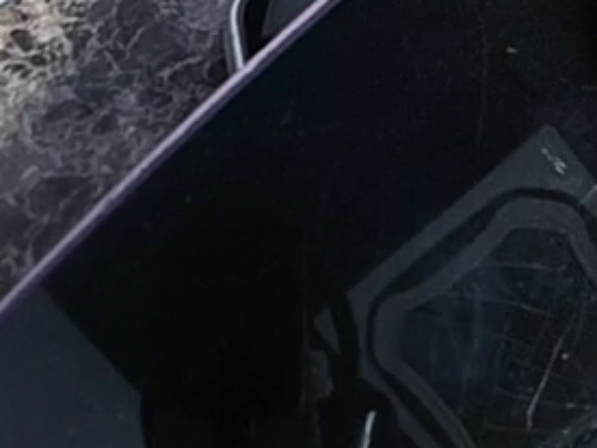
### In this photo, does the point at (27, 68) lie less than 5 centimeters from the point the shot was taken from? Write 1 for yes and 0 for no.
0

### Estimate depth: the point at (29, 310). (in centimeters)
9.1 centimeters

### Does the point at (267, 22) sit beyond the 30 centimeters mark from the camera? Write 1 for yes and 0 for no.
0

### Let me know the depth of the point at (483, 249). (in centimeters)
9.4 centimeters

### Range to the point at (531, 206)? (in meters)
0.095 meters

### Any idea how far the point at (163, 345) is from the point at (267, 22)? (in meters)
0.080 meters

